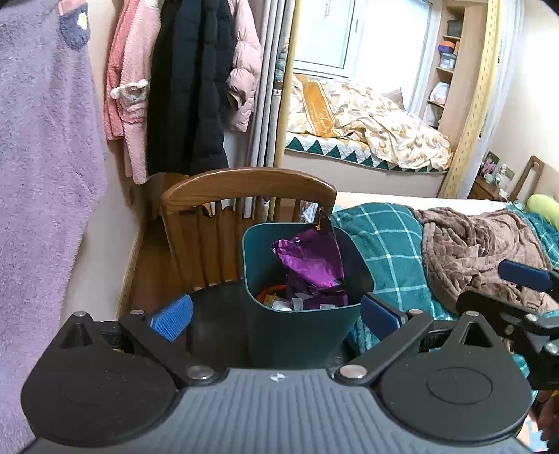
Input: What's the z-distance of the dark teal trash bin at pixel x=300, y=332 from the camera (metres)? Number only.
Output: 0.406
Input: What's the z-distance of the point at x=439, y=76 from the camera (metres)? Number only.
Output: 1.916
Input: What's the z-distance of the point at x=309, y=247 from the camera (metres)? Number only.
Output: 0.465
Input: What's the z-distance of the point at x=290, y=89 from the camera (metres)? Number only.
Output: 1.233
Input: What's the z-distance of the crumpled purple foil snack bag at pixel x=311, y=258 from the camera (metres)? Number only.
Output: 0.462
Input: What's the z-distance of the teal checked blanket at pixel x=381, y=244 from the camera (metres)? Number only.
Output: 0.720
